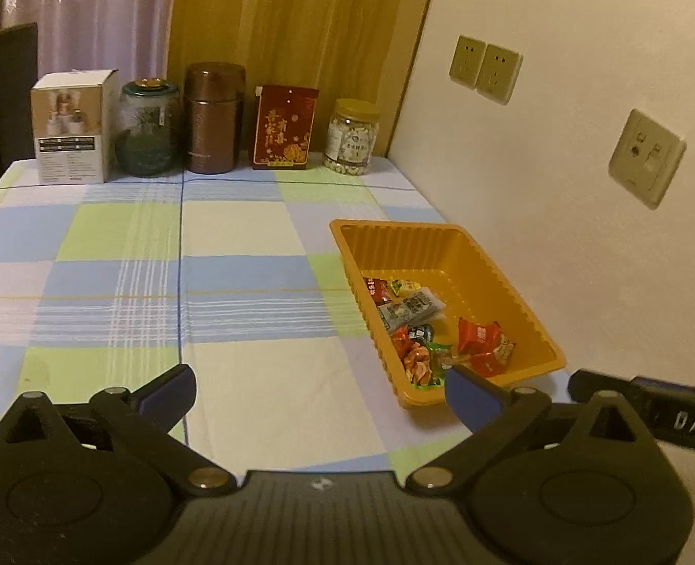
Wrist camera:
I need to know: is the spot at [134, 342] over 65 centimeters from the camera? no
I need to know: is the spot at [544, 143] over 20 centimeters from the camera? yes
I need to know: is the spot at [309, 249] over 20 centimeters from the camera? yes
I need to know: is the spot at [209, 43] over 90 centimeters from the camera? no
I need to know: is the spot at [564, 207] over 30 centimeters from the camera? yes
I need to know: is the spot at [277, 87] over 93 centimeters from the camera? no
